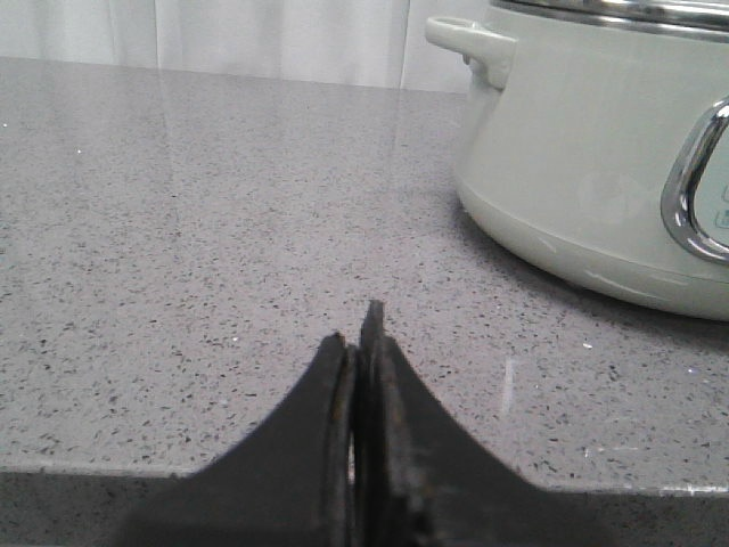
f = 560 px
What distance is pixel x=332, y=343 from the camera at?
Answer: 4.7 inches.
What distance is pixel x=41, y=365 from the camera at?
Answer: 8.6 inches.
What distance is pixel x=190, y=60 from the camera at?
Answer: 29.3 inches.
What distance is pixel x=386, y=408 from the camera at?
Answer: 3.5 inches.
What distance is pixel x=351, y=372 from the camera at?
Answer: 4.5 inches.
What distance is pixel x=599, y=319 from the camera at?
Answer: 11.0 inches.
